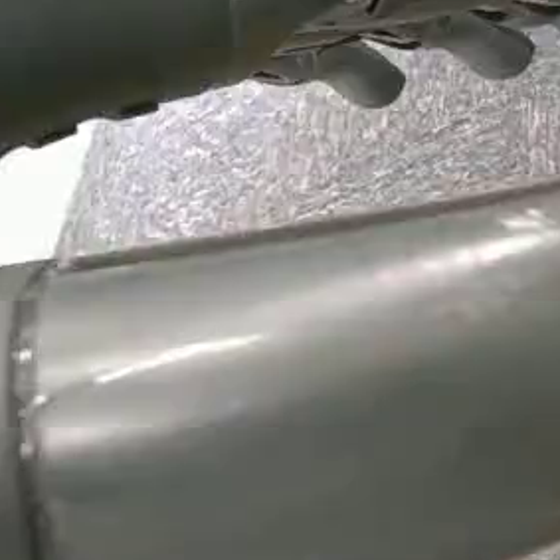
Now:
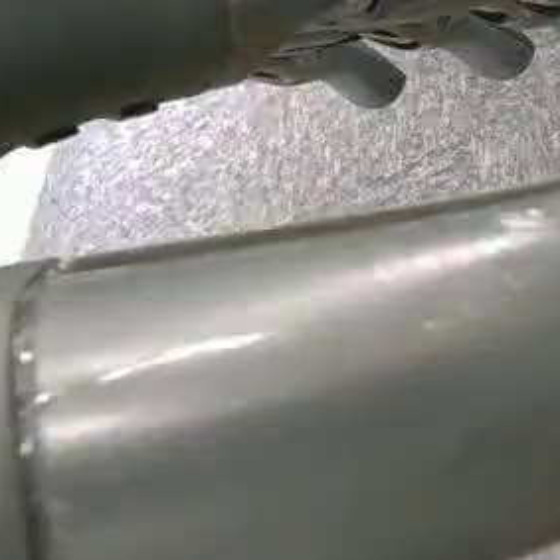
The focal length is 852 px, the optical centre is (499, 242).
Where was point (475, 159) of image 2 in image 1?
[524, 119]
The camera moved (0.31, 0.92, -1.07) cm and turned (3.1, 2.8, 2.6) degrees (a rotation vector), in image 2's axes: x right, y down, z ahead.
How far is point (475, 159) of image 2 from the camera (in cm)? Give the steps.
In image 1: (524, 119)
Lens distortion: small
Without the rotation = (524, 119) rotated by (-3.1, -2.8, -2.6) degrees = (478, 166)
Shift in y = 166 - 159 = 7 px, too small to triangulate
Estimated depth: about 107.0 cm
